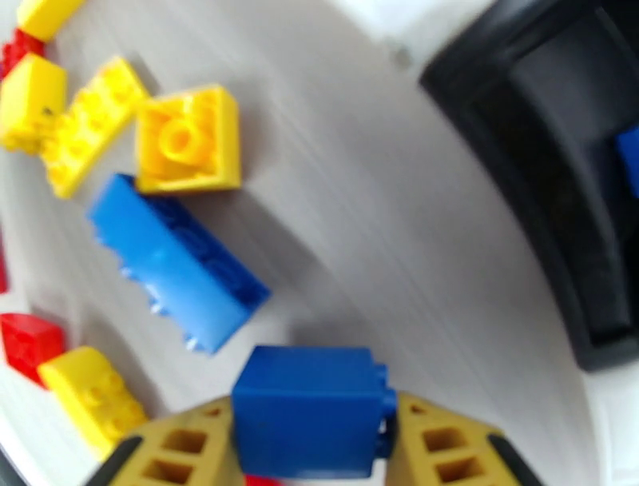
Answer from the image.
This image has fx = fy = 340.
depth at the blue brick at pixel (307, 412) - 2.9 in.
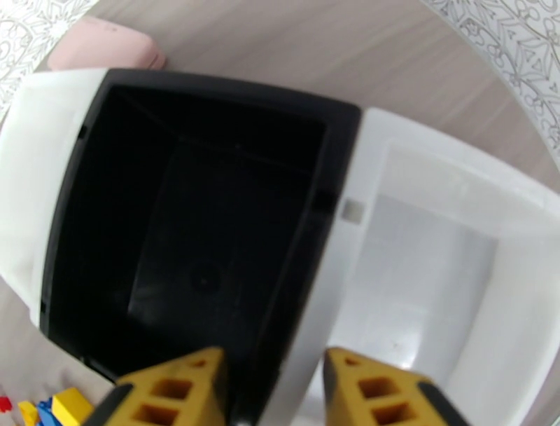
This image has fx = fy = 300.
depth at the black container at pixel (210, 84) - 3.8 in.
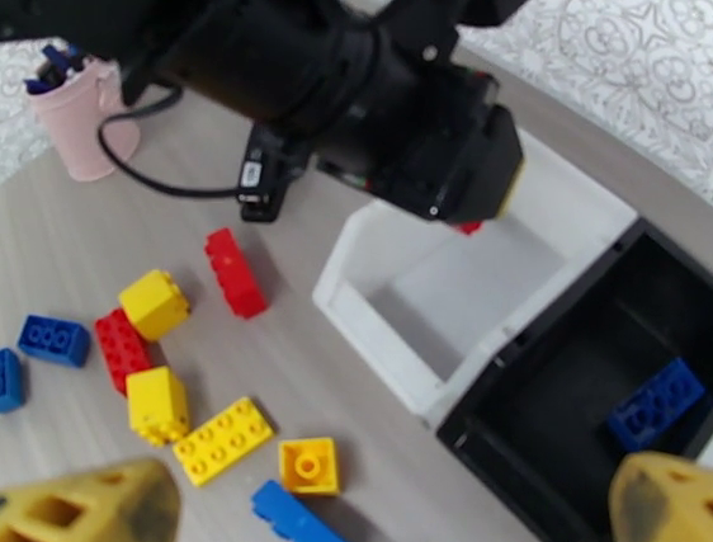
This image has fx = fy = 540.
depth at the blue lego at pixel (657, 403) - 11.3 in.
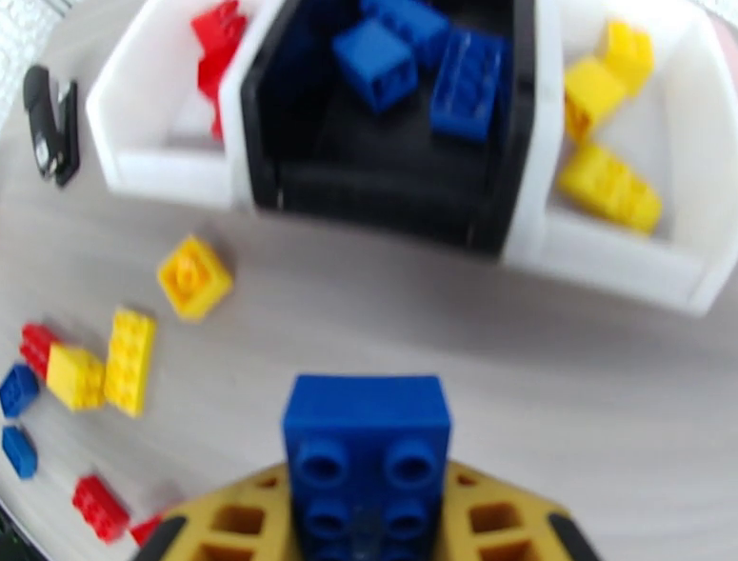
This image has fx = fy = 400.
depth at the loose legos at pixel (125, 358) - 8.5 in.
